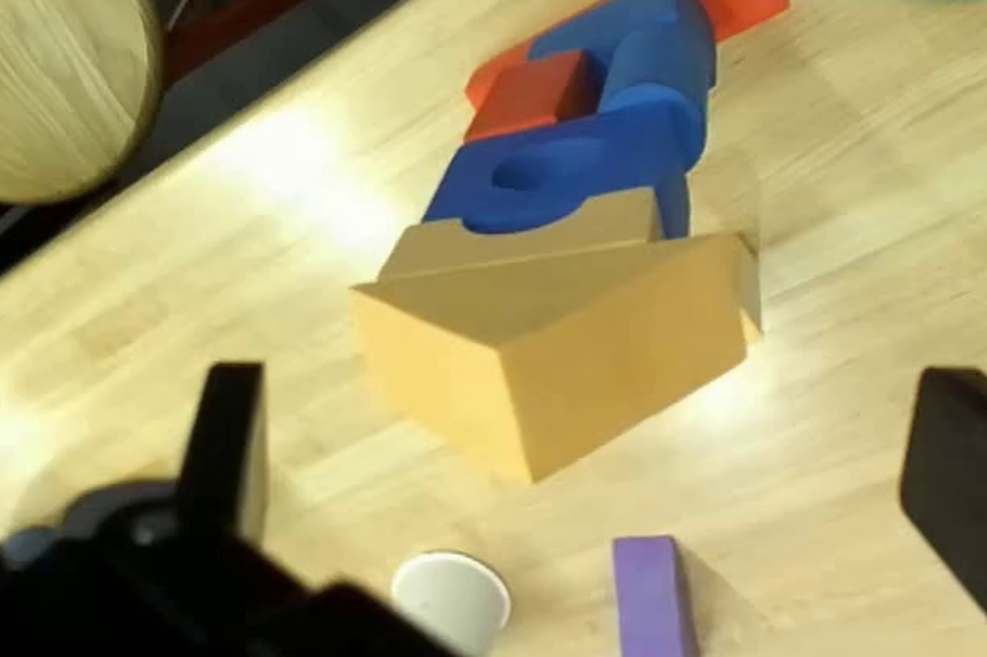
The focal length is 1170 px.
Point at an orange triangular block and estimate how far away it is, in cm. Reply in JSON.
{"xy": [534, 353], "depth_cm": 27.1}
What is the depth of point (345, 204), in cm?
66.7
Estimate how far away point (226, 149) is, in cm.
67.1
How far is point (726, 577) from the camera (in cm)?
72.1
